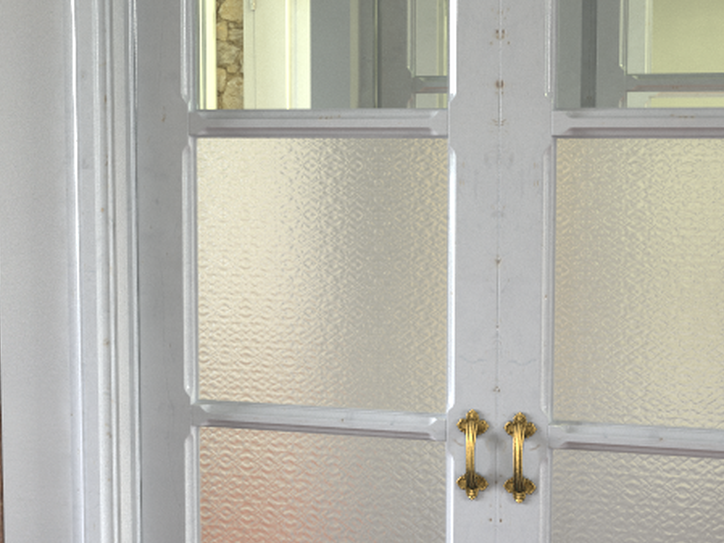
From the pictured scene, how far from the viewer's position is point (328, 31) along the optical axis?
193 cm

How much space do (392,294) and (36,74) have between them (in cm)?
59

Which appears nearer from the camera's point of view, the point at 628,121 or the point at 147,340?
the point at 628,121

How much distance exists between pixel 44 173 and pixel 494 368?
0.69 m

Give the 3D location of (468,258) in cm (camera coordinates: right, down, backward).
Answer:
(14, -2, -189)

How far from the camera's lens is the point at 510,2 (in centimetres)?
185

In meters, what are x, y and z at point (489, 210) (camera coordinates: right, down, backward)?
(0.17, -0.08, -1.88)

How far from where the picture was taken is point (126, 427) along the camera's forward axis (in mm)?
2033

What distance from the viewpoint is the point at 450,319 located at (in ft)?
6.30

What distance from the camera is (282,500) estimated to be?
2.02 m

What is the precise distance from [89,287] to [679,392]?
0.81m

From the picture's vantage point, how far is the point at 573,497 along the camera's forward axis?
1.91 metres

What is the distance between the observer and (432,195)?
192 cm

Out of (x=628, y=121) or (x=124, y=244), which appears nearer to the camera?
(x=628, y=121)

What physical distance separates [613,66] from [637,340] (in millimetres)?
356

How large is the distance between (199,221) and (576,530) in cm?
67

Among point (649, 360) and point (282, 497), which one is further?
point (282, 497)

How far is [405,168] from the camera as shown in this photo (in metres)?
1.92

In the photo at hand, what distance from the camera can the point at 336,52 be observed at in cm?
193

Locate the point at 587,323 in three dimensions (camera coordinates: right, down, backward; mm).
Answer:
(296, 67, -1877)

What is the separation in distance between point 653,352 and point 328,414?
0.45 m
